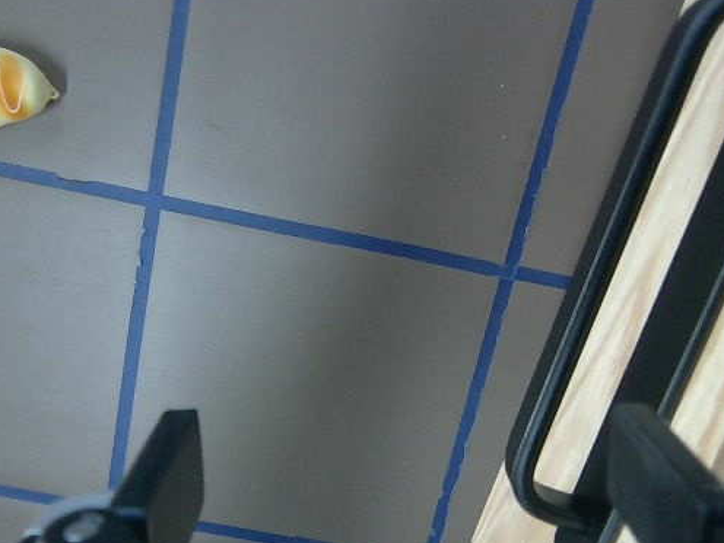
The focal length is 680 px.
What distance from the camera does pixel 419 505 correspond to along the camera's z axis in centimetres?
51.0

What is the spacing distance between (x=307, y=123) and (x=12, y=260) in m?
0.220

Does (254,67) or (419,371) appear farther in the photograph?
(419,371)

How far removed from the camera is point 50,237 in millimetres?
453

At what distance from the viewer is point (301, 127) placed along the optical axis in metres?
0.435

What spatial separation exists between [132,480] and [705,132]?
246mm

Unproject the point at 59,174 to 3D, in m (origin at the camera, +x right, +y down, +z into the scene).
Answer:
(-0.197, -0.063, 0.442)

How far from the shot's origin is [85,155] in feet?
1.439

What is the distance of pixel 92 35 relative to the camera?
1.374 feet

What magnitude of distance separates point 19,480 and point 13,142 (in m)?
0.249

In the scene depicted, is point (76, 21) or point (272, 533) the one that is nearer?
point (76, 21)

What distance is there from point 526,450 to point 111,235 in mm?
333

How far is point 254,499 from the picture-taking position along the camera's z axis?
0.509 meters

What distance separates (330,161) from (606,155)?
0.178m

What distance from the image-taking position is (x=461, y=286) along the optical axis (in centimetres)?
46.4

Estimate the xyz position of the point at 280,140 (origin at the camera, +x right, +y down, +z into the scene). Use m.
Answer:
(-0.052, -0.084, 0.437)

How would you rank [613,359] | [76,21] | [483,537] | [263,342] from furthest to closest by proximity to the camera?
[263,342], [76,21], [483,537], [613,359]

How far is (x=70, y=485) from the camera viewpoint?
1.657 feet

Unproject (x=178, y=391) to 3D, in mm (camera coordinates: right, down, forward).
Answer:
(-130, 85, 484)

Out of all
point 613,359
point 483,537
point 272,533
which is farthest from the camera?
point 272,533

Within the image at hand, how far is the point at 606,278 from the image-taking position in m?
0.200

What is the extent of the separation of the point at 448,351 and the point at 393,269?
2.79 inches

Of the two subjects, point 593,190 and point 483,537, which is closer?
point 483,537
